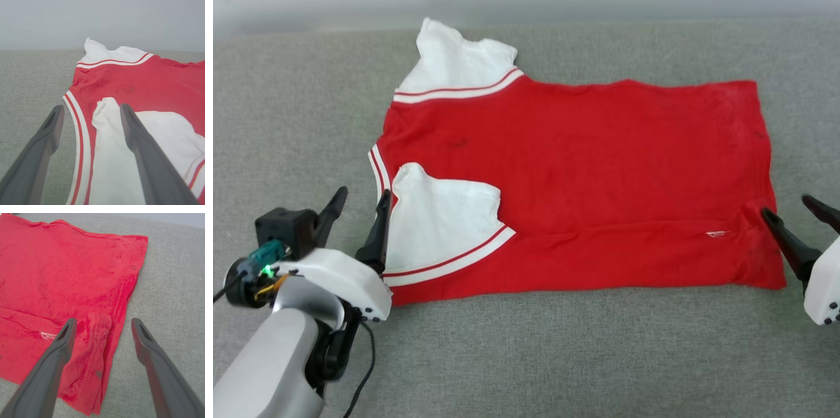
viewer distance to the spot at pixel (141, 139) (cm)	7.5
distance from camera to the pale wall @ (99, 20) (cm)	44.6
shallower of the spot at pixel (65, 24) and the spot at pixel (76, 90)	spot at pixel (76, 90)
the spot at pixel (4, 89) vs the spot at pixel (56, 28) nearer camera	spot at pixel (4, 89)
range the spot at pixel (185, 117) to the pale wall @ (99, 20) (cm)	39.2
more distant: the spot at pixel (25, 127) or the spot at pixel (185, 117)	spot at pixel (185, 117)
